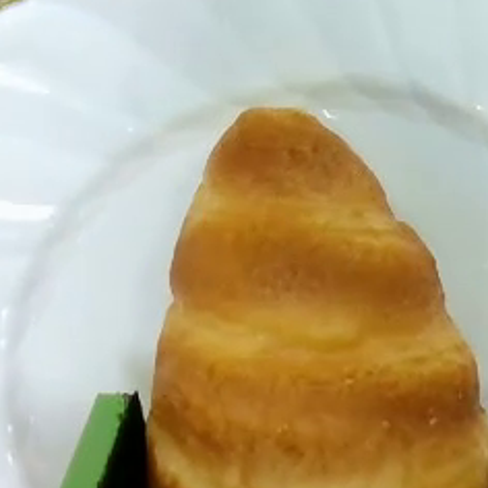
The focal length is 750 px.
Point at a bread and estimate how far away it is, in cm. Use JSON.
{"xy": [321, 441], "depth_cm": 11.9}
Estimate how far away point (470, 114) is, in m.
0.148
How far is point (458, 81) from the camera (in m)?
0.147
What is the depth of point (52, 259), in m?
0.151
